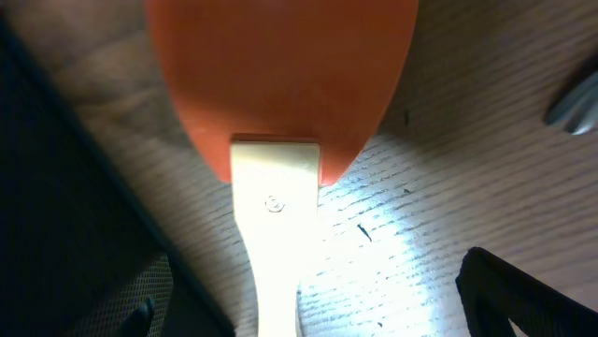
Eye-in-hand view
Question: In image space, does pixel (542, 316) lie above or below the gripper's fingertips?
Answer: below

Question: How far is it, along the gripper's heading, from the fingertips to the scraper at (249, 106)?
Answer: 0.028 meters

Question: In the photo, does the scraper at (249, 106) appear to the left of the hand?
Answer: yes

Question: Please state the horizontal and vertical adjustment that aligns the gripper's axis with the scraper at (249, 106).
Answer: 0.015 meters left, then 0.048 meters up

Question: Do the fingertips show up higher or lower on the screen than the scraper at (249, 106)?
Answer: lower

